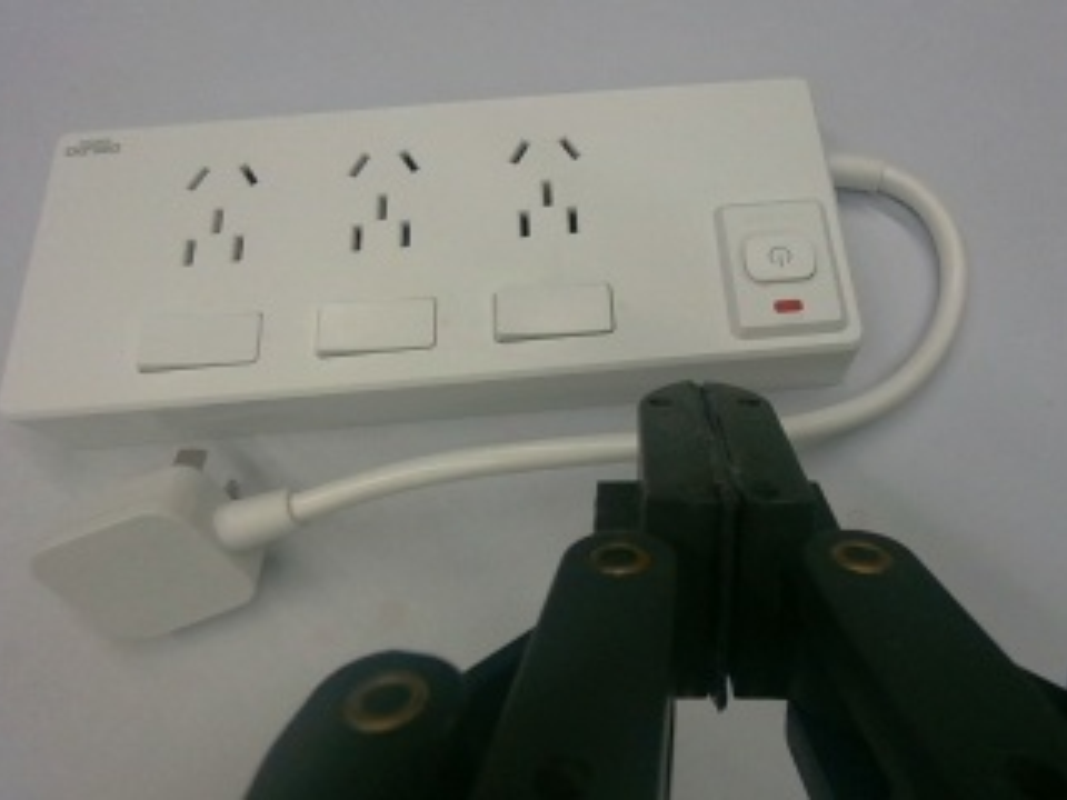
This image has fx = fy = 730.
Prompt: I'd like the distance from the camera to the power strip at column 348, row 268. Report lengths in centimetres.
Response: The camera is 18.8 cm from the power strip at column 348, row 268.

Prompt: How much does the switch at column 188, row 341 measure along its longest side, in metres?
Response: I'd put the switch at column 188, row 341 at 0.030 m.

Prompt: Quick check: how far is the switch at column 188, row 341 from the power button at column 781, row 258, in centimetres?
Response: Around 15.1 cm, point to point.

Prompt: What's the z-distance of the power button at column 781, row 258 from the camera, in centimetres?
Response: Somewhere near 18.4 cm.

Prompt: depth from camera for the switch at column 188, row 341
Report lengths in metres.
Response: Close to 0.181 m.

